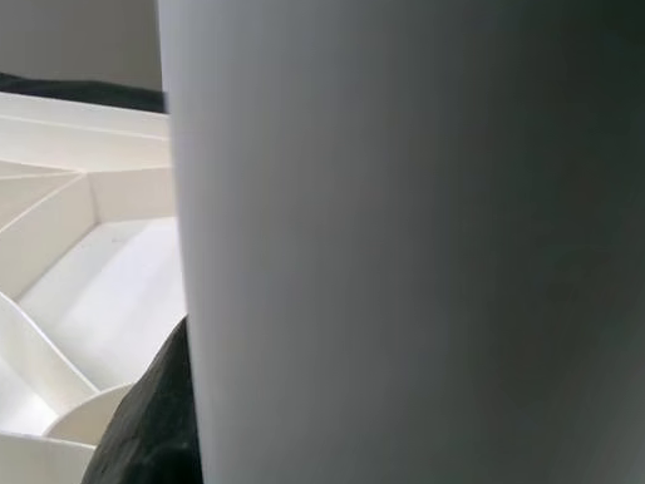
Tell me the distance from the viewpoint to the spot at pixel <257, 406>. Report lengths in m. Roughly 0.062 m.
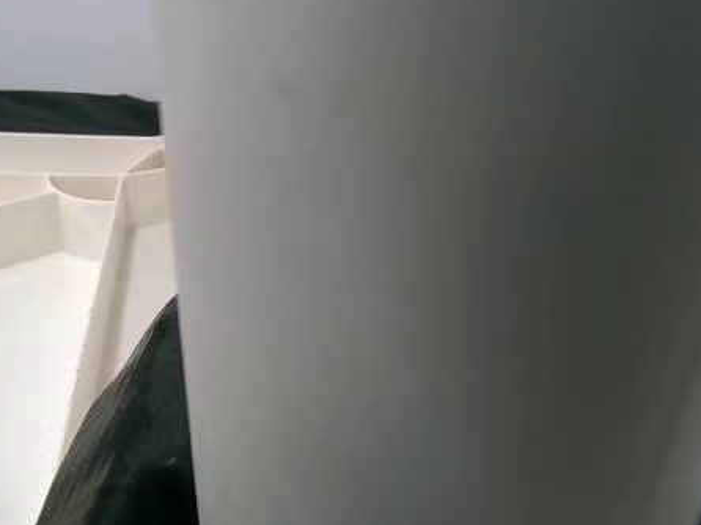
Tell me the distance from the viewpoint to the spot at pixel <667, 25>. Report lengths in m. Roughly 0.043 m.
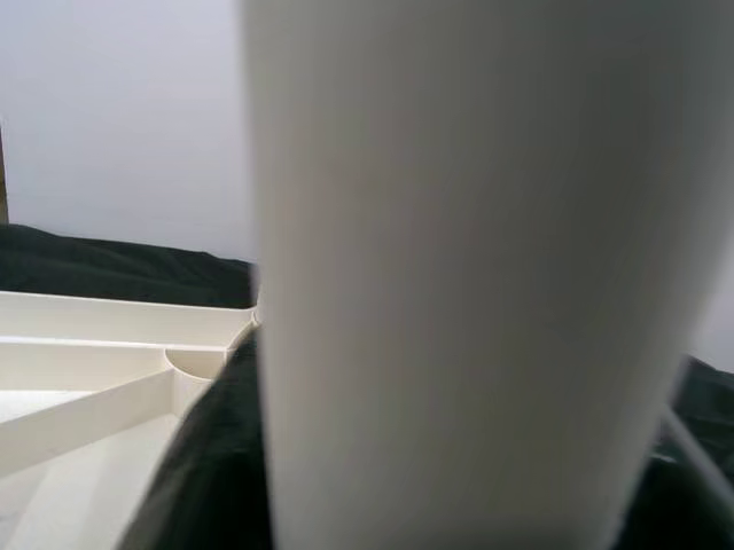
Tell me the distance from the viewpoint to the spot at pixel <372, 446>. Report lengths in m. Roughly 0.062 m.
